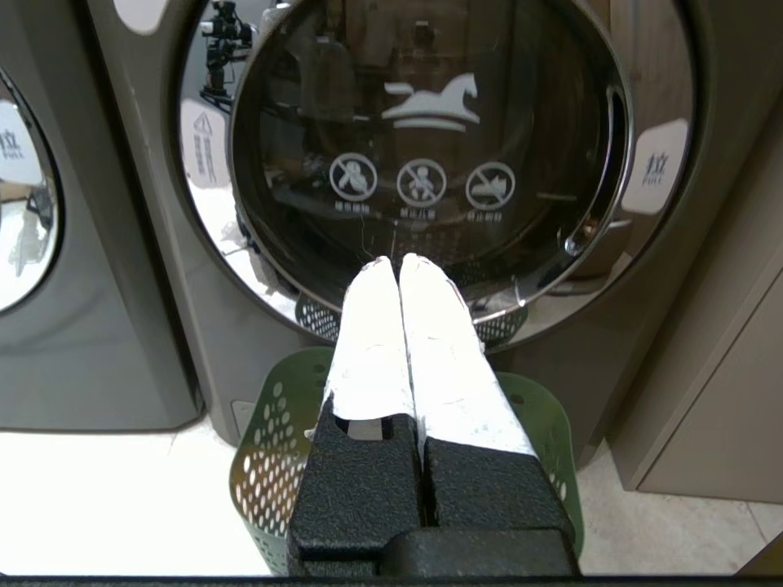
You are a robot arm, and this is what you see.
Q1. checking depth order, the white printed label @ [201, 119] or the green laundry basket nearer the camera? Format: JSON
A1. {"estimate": "white printed label"}

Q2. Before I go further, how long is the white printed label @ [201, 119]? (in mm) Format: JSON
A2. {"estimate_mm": 91}

